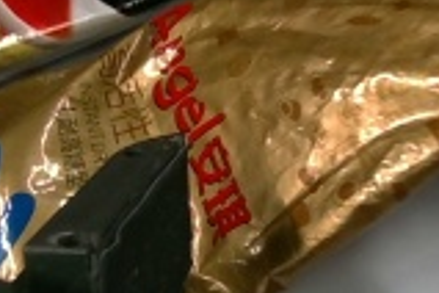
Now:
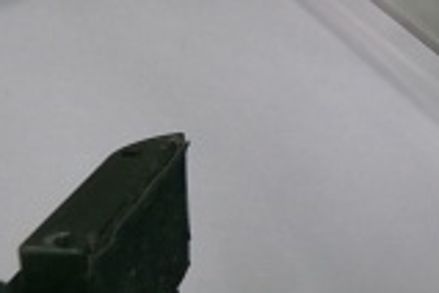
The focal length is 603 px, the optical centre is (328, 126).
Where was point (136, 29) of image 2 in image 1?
hidden
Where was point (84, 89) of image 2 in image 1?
hidden
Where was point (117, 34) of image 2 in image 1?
hidden
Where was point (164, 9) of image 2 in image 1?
out of view
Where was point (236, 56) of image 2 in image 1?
out of view
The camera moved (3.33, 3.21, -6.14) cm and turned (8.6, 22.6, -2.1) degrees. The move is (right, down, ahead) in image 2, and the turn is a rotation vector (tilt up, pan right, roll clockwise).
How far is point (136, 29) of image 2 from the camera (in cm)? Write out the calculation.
Same point in image 1: hidden, so can't triangulate
Depth by eye: about 22.7 cm
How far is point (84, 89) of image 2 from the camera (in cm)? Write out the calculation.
Same point in image 1: hidden, so can't triangulate
Depth by eye: about 20.3 cm
